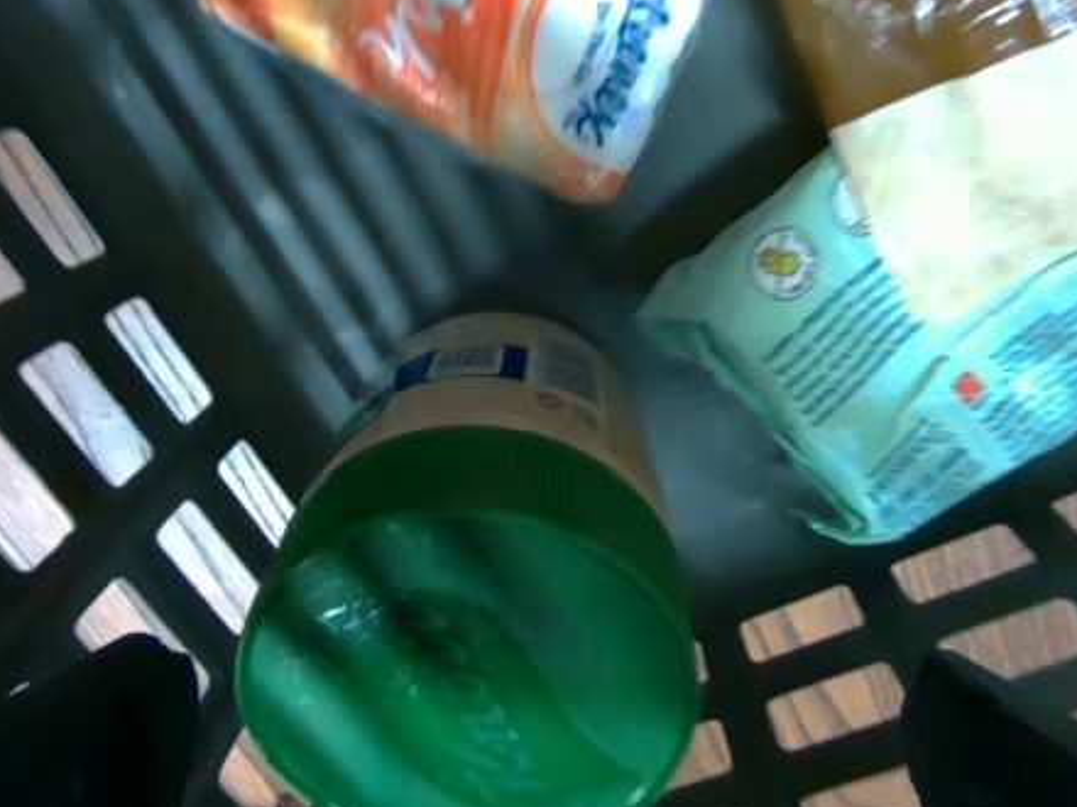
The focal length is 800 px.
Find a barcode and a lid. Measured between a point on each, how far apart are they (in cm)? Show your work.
Barcode: pixel (569, 372), depth ≈ 13.5 cm
Lid: pixel (466, 673), depth ≈ 9.8 cm
Difference in the image plane ≈ 4.1 cm
Depth difference = 13.5 − 9.8 = 3.7 cm
Distance = √(difference in the image plane² + depth difference²) = √(4.1² + 3.7²) = 5.5 cm
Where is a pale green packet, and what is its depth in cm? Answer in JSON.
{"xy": [911, 404], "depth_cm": 14.9}
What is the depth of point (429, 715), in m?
0.100
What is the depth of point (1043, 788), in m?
0.071
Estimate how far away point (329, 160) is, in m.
0.161
